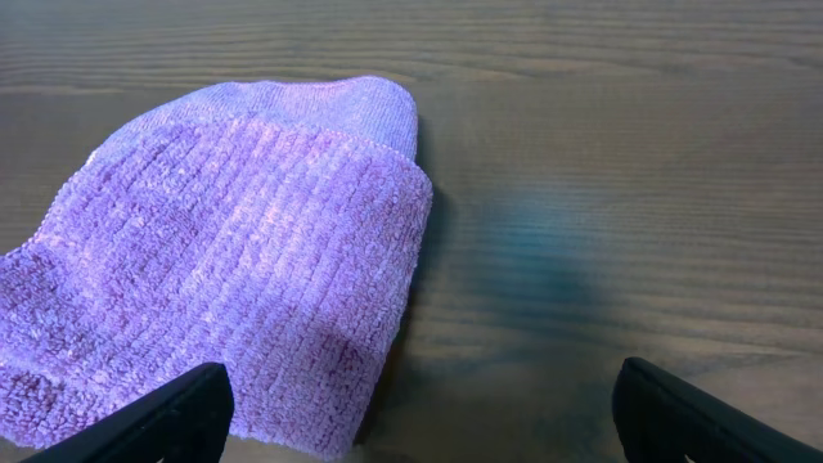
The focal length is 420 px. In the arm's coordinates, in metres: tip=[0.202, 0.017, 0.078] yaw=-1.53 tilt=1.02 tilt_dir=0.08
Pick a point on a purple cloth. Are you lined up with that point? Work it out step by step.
Purple cloth: pixel (221, 250)
Where the gripper would land if lowered vertically: (428, 430)
Gap right in the image: about -0.075 m
Gap up in the image: about 0.056 m
Image right, in the arm's axes = (cos(yaw), sin(yaw)) = (cos(-1.53), sin(-1.53)) = (0.041, -0.999)
Image up, in the arm's axes = (-sin(yaw), cos(yaw)) = (0.999, 0.041)
Move = gap right * image right + gap up * image up = -0.075 * (0.041, -0.999) + 0.056 * (0.999, 0.041) = (0.053, 0.077) m
Goal = tip + move = (0.202, 0.017) + (0.053, 0.077) = (0.255, 0.094) m
Length of the move = sqrt(0.053^2 + 0.077^2) = 0.093 m
Lined up (within 0.02 m)? 0.093 >= 0.02, so no
